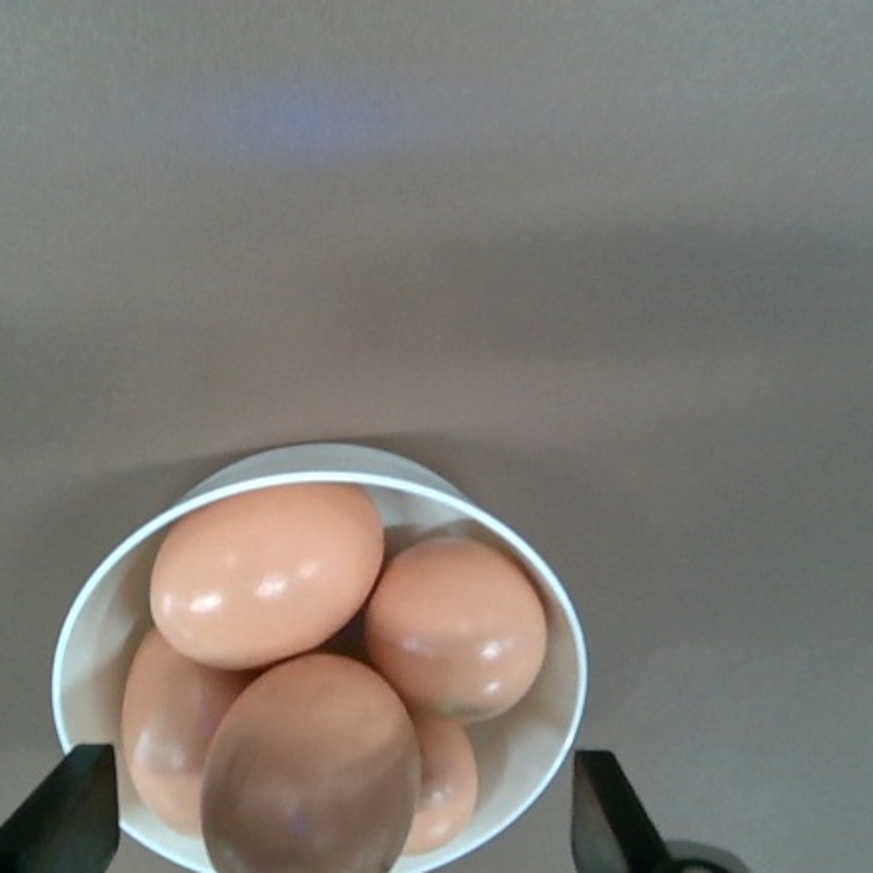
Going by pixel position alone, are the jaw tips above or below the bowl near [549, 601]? below
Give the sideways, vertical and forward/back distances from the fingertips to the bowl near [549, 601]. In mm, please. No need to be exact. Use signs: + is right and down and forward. 44, -32, 13
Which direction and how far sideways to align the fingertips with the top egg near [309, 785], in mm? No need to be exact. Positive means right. -7
